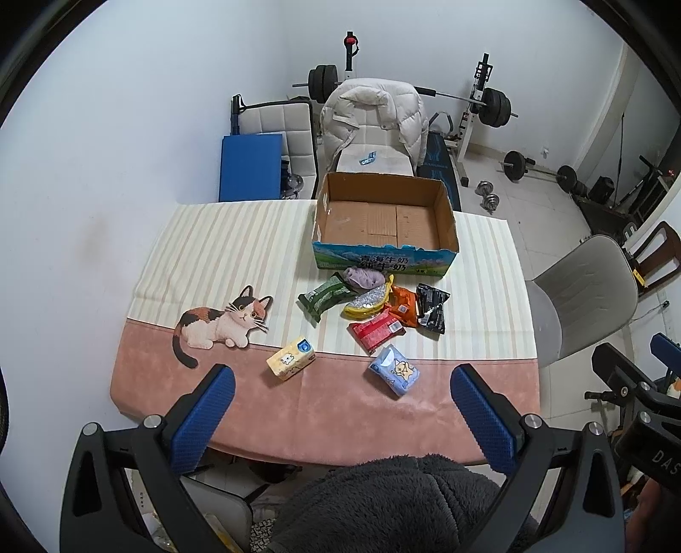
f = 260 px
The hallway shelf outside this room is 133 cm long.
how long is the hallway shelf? 133 cm
please estimate depth for the open empty cardboard box at column 447, row 212 0.590 metres.
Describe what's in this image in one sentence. A robot's two blue-padded grippers face a table with small colorful packages, a cat-shaped item and an open cardboard box, with weights and chairs in the room behind.
Guess how far the blue tissue pack at column 393, row 369 is from the lens. 0.467 metres.
Of the two, the yellow tissue pack at column 292, row 357 and the white jacket at column 410, row 113, which is closest to the camera? The yellow tissue pack.
